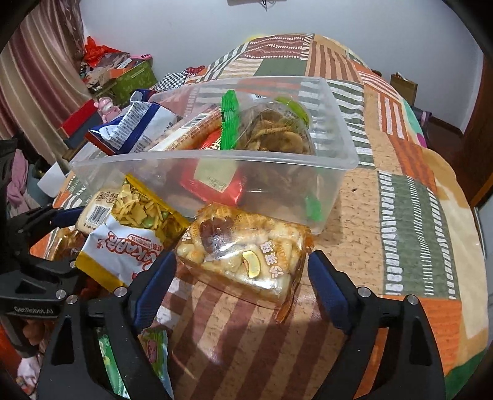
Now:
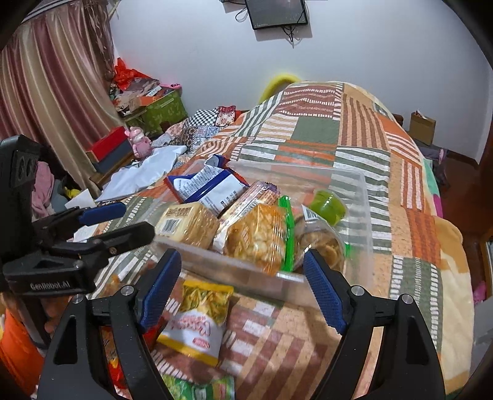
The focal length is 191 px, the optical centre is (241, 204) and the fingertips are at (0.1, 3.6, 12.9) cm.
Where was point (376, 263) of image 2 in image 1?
[358, 178]
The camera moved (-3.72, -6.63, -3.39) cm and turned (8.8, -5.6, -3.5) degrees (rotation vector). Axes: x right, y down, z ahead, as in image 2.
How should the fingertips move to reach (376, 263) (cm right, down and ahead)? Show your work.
In image 1: (358, 178)
Lens distortion: too large to triangulate
Depth ≈ 17.8 cm
Right of the camera ≈ 16.2 cm
Down from the camera ≈ 7.1 cm
Offset = (right, down, depth) - fingertips = (16.2, 7.1, 17.8) - (0.1, 3.6, 12.9) = (16.1, 3.5, 4.9) cm
Between the fingers? no
